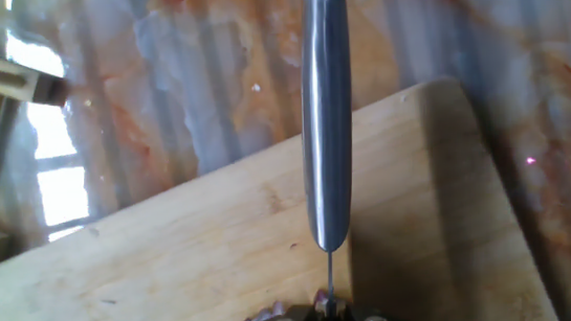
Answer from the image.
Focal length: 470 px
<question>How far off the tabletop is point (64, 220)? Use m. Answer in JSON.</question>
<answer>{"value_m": 0.000}</answer>
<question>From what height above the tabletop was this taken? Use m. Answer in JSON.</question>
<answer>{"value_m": 0.305}</answer>
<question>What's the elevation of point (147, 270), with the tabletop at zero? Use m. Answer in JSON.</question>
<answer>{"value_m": 0.019}</answer>
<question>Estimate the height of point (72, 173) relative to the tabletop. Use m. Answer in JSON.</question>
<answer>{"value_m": 0.000}</answer>
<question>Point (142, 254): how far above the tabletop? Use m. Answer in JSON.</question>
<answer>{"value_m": 0.020}</answer>
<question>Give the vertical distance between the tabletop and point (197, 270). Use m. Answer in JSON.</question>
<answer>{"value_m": 0.019}</answer>
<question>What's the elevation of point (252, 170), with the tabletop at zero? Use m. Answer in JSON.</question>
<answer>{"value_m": 0.019}</answer>
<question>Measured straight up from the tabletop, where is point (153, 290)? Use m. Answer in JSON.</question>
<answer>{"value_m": 0.019}</answer>
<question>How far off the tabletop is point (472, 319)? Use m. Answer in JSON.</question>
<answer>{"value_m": 0.016}</answer>
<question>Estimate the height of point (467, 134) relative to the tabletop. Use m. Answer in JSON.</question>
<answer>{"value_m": 0.019}</answer>
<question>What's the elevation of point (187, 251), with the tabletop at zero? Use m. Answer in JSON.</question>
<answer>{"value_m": 0.019}</answer>
